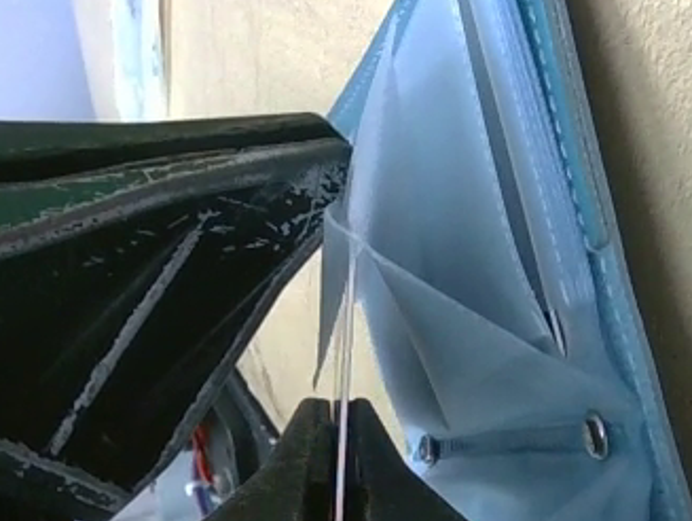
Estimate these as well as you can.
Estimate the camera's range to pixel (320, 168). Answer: 16 cm
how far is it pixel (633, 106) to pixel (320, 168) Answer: 7 cm
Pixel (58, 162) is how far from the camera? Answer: 15 cm
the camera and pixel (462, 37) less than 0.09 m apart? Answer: no
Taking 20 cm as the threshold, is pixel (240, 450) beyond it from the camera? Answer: yes
